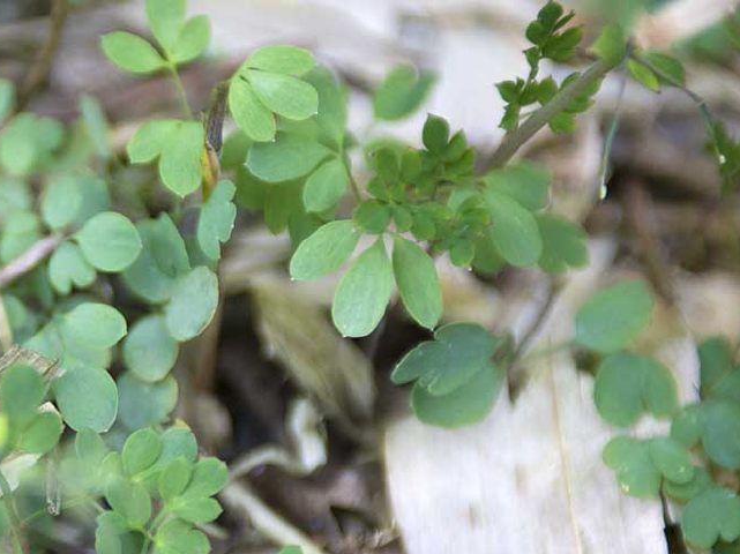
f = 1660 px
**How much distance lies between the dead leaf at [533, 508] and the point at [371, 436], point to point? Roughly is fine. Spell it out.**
two inches

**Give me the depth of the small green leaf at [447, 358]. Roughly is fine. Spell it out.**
sixteen inches

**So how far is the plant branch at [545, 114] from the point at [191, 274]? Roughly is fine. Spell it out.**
four inches

